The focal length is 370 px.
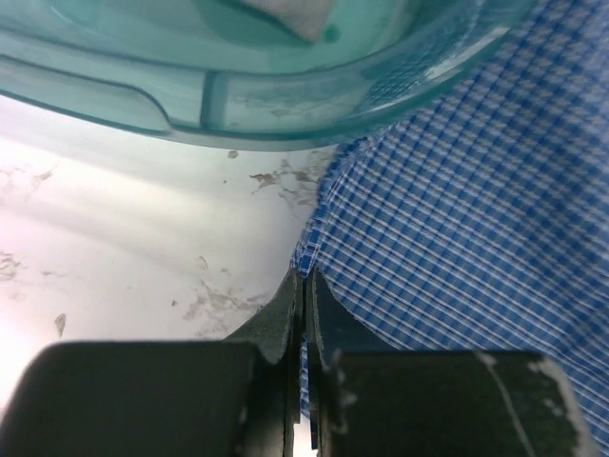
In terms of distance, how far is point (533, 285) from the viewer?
0.17 m

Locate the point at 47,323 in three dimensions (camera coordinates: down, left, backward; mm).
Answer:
(49, 137, -193)

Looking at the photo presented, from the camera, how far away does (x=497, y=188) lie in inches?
6.66

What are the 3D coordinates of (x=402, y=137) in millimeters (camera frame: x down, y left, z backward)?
(-42, -42, -170)

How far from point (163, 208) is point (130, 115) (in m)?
0.08

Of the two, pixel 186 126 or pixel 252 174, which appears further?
pixel 252 174

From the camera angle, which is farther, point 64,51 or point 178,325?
point 178,325

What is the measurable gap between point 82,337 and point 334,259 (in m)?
0.14

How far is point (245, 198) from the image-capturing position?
0.18m

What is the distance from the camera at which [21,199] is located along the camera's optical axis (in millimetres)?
188

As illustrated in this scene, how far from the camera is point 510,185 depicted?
16.9 centimetres

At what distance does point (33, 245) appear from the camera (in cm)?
18.9

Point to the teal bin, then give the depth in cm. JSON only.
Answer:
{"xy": [219, 114], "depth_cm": 9.5}

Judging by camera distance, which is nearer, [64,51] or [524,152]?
[64,51]

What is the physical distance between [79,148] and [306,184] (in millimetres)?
115

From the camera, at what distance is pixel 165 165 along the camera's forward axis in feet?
0.60

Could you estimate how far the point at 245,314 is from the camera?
0.18 metres

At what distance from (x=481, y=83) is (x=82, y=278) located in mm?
214
